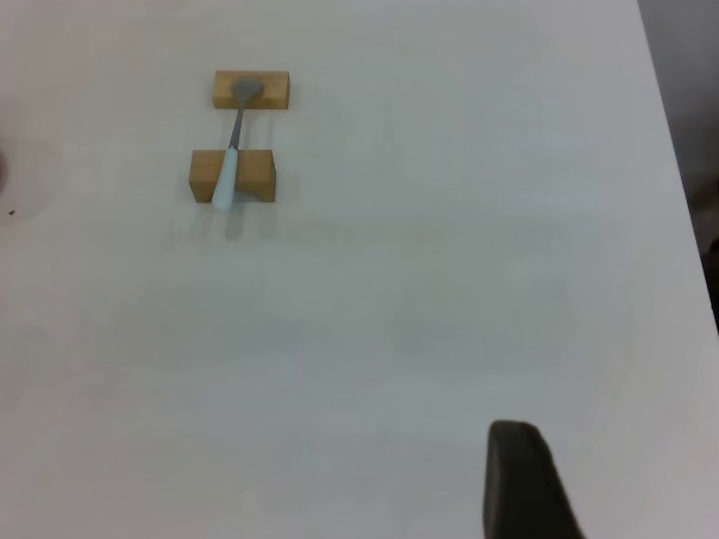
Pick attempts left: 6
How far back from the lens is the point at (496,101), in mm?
614 mm
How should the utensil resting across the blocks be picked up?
Grip it gently by the handle and lift straight up.
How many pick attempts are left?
There are 6 pick attempts left.
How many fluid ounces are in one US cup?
One US cup is 8 US fluid ounces.
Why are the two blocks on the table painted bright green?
They aren't green; they're brown.
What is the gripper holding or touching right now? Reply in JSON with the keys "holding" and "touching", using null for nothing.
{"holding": null, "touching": null}
